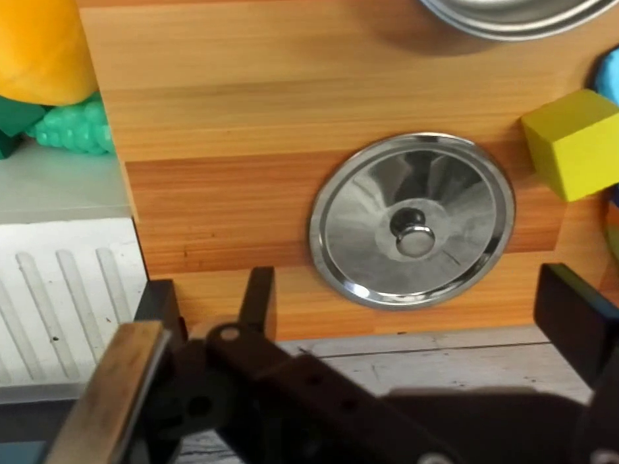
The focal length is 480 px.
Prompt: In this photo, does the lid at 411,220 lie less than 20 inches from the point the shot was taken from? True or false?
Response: True

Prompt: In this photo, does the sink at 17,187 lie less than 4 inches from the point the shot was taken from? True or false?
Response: False

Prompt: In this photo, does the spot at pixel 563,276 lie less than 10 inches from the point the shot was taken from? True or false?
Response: True

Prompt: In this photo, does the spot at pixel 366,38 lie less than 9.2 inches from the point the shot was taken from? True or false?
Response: True

